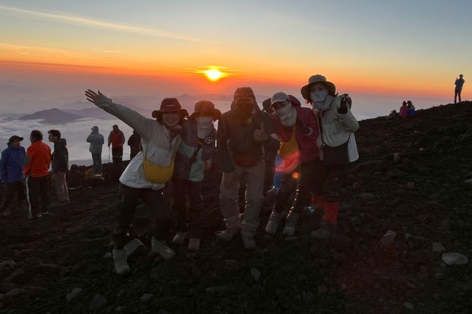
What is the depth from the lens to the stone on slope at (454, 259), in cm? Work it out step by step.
Edges: (441, 258), (468, 258)
True span parallel to the image plane: about 33.2 cm
Apparent span = 468 - 441 = 27 px
Focal length: about 320 px
Depth = focal length * true span / apparent span = 320 * 33.2 / 27 = 393.5 cm
